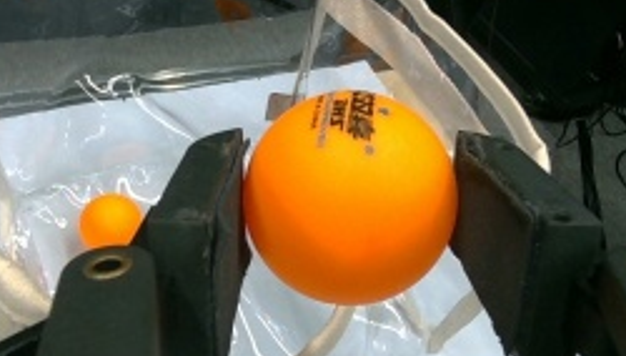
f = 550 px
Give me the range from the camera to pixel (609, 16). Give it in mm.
Approximately 1368mm.
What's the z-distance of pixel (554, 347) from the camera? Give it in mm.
Approximately 77mm.
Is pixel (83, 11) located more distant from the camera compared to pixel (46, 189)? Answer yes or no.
No.
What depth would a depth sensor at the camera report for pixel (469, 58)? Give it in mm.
Approximately 235mm.
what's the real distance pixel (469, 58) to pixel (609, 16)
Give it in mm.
Approximately 1374mm.
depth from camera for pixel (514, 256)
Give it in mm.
Approximately 76mm.
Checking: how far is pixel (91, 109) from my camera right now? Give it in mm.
Approximately 410mm.
